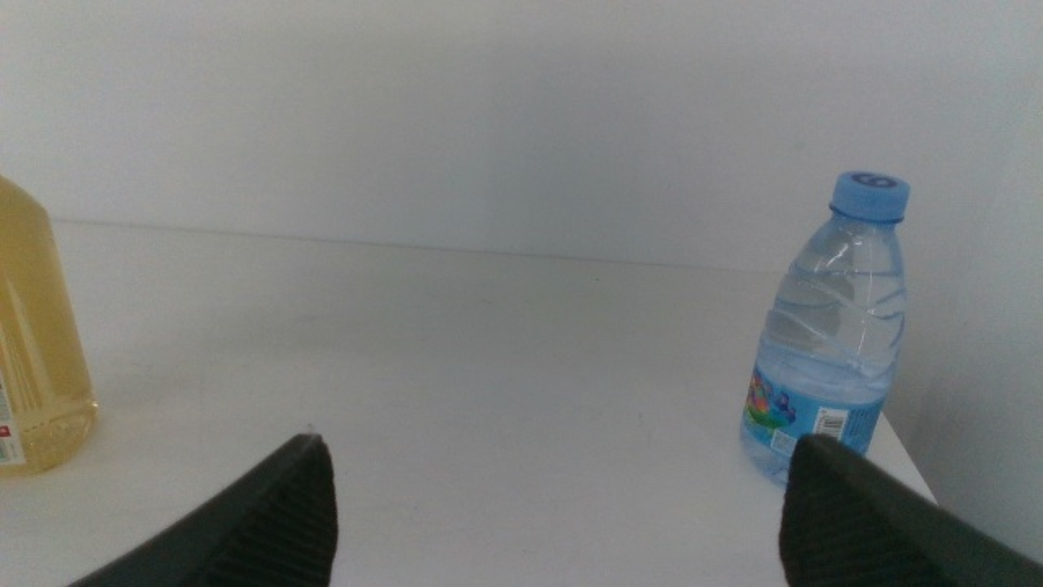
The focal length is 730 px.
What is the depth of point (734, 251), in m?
0.637
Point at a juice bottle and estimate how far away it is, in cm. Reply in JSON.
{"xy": [33, 344], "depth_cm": 35.8}
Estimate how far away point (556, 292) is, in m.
0.600
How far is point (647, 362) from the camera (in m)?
0.509
